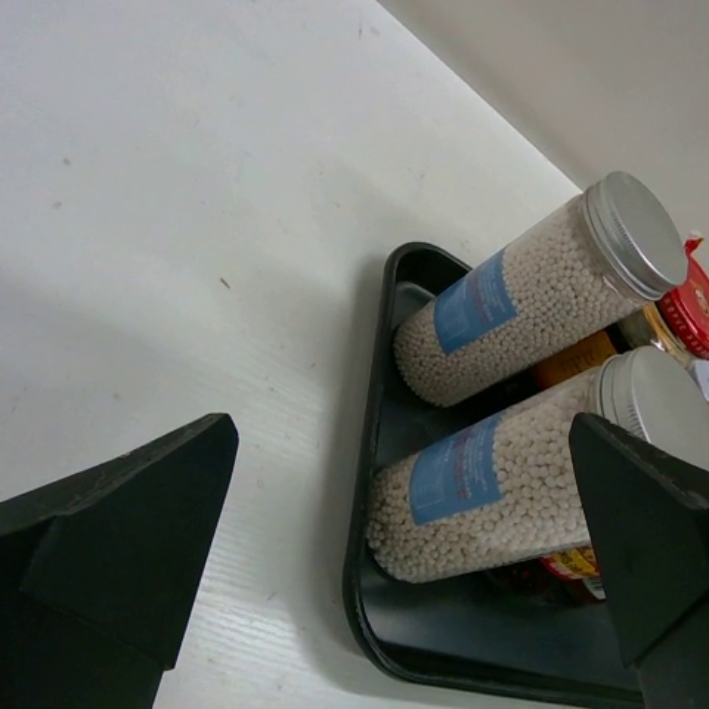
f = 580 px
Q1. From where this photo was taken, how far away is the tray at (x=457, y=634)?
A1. Roughly 11.0 in.

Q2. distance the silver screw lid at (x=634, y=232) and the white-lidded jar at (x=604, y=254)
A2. Looks like 0.6 in.

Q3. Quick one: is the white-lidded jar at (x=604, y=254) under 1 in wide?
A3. no

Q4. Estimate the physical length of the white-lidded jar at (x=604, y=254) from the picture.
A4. 6.1 in, roughly.

